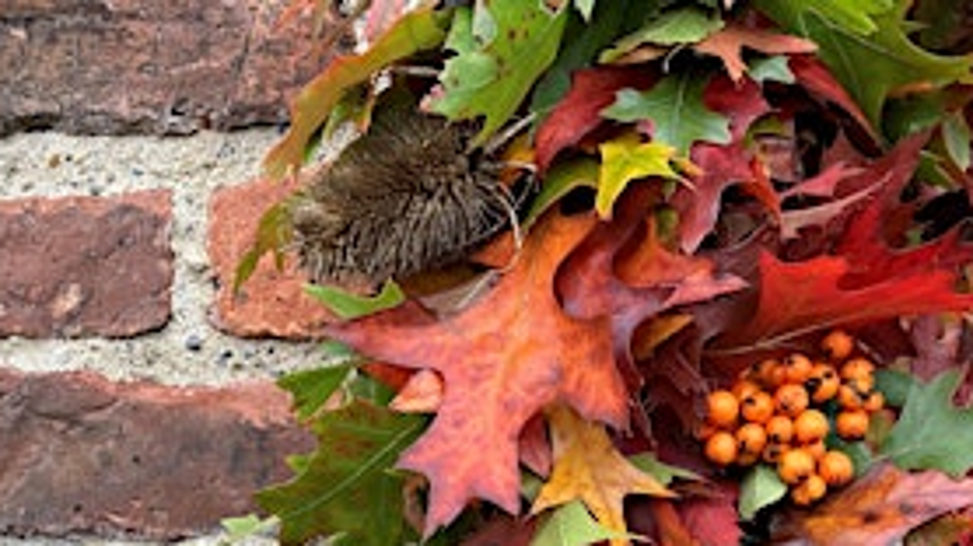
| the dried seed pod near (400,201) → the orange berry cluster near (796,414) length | 21 centimetres |
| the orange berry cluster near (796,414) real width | 9 centimetres |
